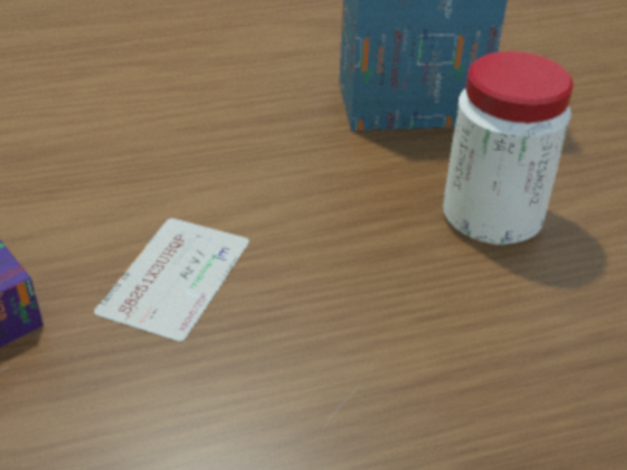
> What's the camera depth reading for the card at (173, 279) (centimetres)?
45.0 cm
> Estimate depth: the jar at (506, 146). Report lengths in centimetres.
43.0 cm
> Pick the nearer of the surface at (218, 236) and the surface at (22, 289).
The surface at (22, 289)
> Please tell me the depth of the surface at (180, 284) as seen from the camera. Report lengths in centimetres.
44.8 cm
